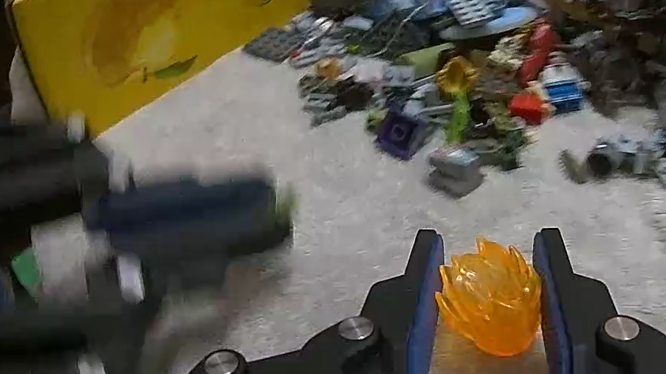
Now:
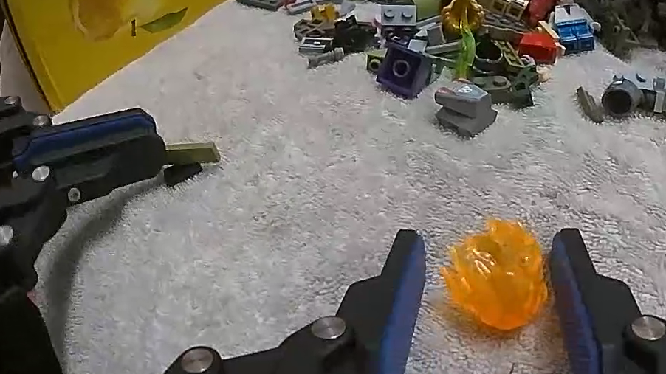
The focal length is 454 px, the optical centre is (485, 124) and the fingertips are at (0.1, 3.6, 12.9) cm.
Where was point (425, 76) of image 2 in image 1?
[420, 138]
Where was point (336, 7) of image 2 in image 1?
[339, 62]
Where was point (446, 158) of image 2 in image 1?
[437, 218]
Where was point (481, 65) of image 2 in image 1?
[473, 128]
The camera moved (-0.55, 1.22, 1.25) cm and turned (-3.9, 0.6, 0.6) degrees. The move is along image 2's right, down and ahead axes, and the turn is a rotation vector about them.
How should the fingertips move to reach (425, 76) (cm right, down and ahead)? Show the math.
In image 1: (420, 138)
Lens distortion: small
Without the rotation = (420, 138) rotated by (3.9, -0.6, -0.6) degrees = (415, 108)
Shift in y = 108 - 76 = 32 px
Pixels from centre = 108 - 124 = -16 px
Depth = (focal length · move down - pixels from centre · move ahead) / shift = (454 · 1.22 - (-16) · 1.25) / 32 = (553.88 - (-20)) / 32 = 573.88 / 32 = 17.9 cm
Right of the camera = (x - centre x) · depth / focal length = (425 - 485) · 17.9 / 454 = -2.4 cm
Down from the camera = (y - centre y) · depth / focal length = (76 - 124) · 17.9 / 454 = -1.9 cm
Offset = (right, down, depth) - fingertips = (-2.4, -1.9, 17.9) - (0.1, 3.6, 12.9) = (-2.5, -5.5, 5.0) cm
Between the fingers? no
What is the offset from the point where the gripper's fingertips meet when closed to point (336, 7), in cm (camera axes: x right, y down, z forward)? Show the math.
In image 1: (339, 62)
Lens distortion: too large to triangulate
Depth ≈ 23.3 cm
Right of the camera ≈ -8.2 cm
Down from the camera ≈ -6.4 cm
Offset = (right, down, depth) - fingertips = (-8.2, -6.4, 23.3) - (0.1, 3.6, 12.9) = (-8.3, -10.0, 10.4) cm
Between the fingers? no
